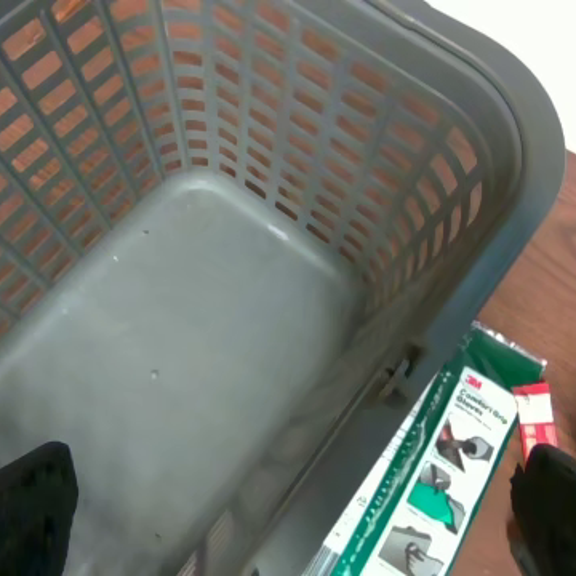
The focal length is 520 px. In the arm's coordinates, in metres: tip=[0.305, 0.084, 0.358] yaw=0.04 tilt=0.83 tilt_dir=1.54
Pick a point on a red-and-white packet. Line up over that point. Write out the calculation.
Red-and-white packet: pixel (533, 397)
Spot straight below the gripper: (256, 488)
Gap right in the image: about 0.244 m
Gap up in the image: about 0.077 m
Image right, in the arm's axes = (cos(yaw), sin(yaw)) = (cos(0.04), sin(0.04)) = (0.999, 0.040)
Image up, in the arm's axes = (-sin(yaw), cos(yaw)) = (-0.040, 0.999)
Move = gap right * image right + gap up * image up = 0.244 * (0.999, 0.040) + 0.077 * (-0.040, 0.999) = (0.241, 0.087) m
New position = tip + move = (0.305, 0.084) + (0.241, 0.087) = (0.546, 0.171) m
Length of the move = sqrt(0.241^2 + 0.087^2) = 0.256 m
Lined up already (within 0.02 m)? 0.256 >= 0.02, so no
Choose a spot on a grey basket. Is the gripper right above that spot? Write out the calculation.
Grey basket: pixel (220, 189)
Spot straight below the gripper: (256, 488)
Gap right in the image: about -0.044 m
Gap up in the image: about 0.266 m
Image right, in the arm's axes = (cos(yaw), sin(yaw)) = (cos(0.04), sin(0.04)) = (0.999, 0.040)
Image up, in the arm's axes = (-sin(yaw), cos(yaw)) = (-0.040, 0.999)
Move = gap right * image right + gap up * image up = -0.044 * (0.999, 0.040) + 0.266 * (-0.040, 0.999) = (-0.055, 0.264) m
New position = tip + move = (0.305, 0.084) + (-0.055, 0.264) = (0.250, 0.348) m
Length of the move = sqrt((-0.055)^2 + 0.264^2) = 0.270 m
Lined up (within 0.02 m)? 0.270 >= 0.02, so no
